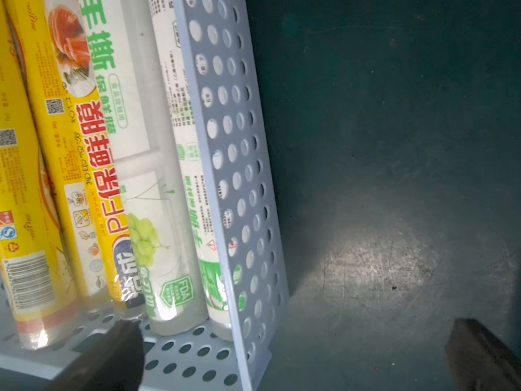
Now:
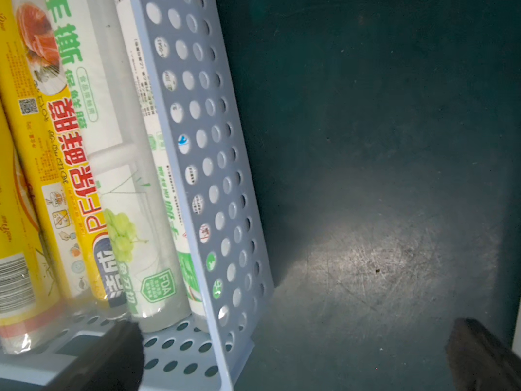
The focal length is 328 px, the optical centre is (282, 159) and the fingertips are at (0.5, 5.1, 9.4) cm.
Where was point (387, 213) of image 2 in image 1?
[407, 232]
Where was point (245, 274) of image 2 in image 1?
[266, 285]
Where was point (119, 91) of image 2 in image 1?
[149, 99]
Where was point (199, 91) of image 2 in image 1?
[232, 105]
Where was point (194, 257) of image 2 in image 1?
[224, 270]
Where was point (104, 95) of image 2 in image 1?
[134, 103]
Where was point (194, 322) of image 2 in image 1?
[211, 327]
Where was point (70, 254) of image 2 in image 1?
[88, 253]
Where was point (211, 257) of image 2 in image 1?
[238, 269]
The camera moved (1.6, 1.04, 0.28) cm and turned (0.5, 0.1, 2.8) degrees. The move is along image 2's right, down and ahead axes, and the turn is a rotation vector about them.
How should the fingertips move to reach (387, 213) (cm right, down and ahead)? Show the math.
Same point in image 1: (407, 232)
Lens distortion: small
With the camera's turn undone = (407, 232) rotated by (-0.5, -0.1, -2.8) degrees = (410, 229)
Disparity in x = 410 - 387 = 23 px
Pixels from centre = 410 - 282 = 128 px
Depth = (focal length · move right - pixels from centre · move ahead) / disparity = (328 · 1.6 - 128 · 0.28) / 23 = (524.8 - 35.84) / 23 = 488.96 / 23 = 21.3 cm
Right of the camera ≈ 6.8 cm
Down from the camera ≈ 3.2 cm
Offset = (right, down, depth) - fingertips = (6.8, 3.2, 21.3) - (0.5, 5.1, 9.4) = (6.3, -1.9, 11.9) cm
Between the fingers? no
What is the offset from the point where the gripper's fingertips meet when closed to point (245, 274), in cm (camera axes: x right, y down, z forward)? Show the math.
Same point in image 1: (266, 285)
Lens distortion: small
With the camera's turn undone = (266, 285) rotated by (-0.5, -0.1, -2.8) degrees = (272, 289)
Disparity in x = 272 - 245 = 27 px
Pixels from centre = 272 - 282 = -10 px
Depth = (focal length · move right - pixels from centre · move ahead) / disparity = (328 · 1.6 - (-10) · 0.28) / 27 = (524.8 - (-2.8)) / 27 = 527.6 / 27 = 19.5 cm
Right of the camera ≈ -2.2 cm
Down from the camera ≈ 6.4 cm
Offset = (right, down, depth) - fingertips = (-2.2, 6.4, 19.5) - (0.5, 5.1, 9.4) = (-2.7, 1.3, 10.1) cm
Between the fingers? no
